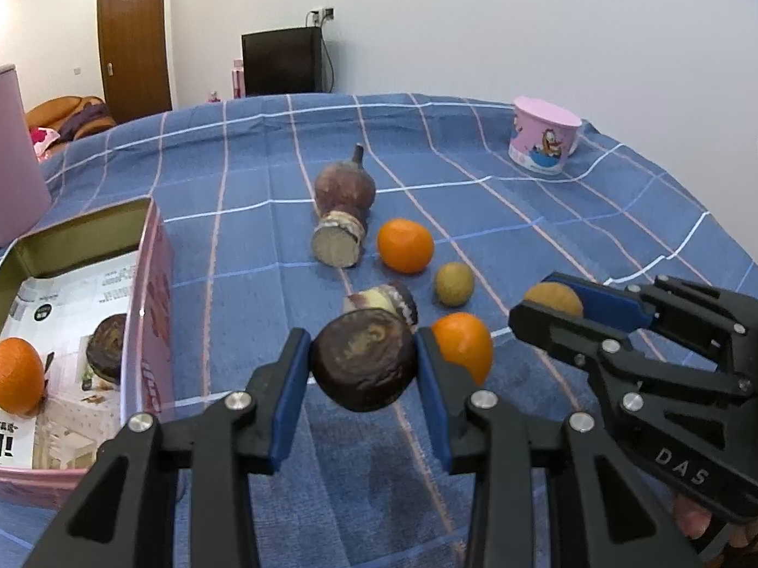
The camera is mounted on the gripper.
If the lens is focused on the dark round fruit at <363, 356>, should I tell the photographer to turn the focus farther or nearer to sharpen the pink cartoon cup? farther
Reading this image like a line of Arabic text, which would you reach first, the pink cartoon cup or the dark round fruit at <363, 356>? the pink cartoon cup
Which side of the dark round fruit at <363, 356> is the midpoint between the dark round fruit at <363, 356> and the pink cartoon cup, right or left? right
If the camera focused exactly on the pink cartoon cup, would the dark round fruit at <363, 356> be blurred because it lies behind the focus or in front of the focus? in front of the focus
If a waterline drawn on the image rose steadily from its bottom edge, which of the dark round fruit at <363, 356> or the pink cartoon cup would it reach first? the dark round fruit
